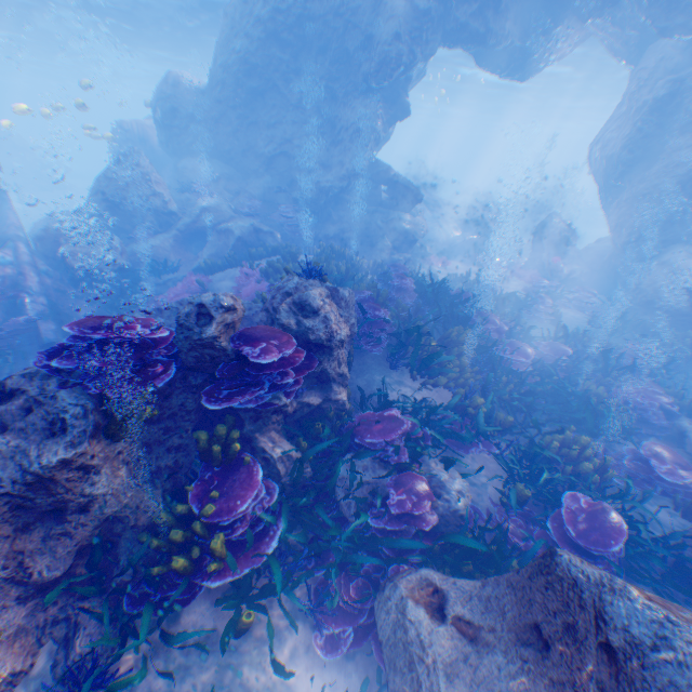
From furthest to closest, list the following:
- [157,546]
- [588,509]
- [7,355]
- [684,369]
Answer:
[684,369]
[7,355]
[588,509]
[157,546]

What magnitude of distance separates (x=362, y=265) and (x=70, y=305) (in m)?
10.5

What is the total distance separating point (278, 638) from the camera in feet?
14.1

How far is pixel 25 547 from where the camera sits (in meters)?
3.52

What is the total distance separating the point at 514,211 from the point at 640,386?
98.7ft

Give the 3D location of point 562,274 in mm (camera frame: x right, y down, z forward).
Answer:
(11278, -3741, 18000)

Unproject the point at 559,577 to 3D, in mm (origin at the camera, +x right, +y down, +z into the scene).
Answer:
(2129, 2312, 3449)

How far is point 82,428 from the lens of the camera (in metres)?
3.66

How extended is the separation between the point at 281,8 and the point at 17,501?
1848cm

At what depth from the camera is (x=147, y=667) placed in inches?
141

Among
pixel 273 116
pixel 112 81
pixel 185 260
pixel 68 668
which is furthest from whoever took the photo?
pixel 112 81

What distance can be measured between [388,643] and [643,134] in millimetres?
20088

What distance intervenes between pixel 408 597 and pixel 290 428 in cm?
280

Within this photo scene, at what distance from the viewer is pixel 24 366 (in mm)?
9516

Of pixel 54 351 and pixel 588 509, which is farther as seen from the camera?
pixel 588 509

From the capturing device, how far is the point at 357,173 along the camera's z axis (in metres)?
16.1

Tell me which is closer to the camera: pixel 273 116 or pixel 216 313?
pixel 216 313

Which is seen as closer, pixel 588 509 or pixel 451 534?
pixel 451 534

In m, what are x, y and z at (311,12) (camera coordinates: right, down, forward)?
(-1.37, -13.43, 13.93)

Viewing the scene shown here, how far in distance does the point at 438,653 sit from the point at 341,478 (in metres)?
2.54

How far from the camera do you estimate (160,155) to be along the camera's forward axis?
21.5 meters

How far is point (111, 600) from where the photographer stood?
3.89m

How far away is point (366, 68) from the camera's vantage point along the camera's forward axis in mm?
13953
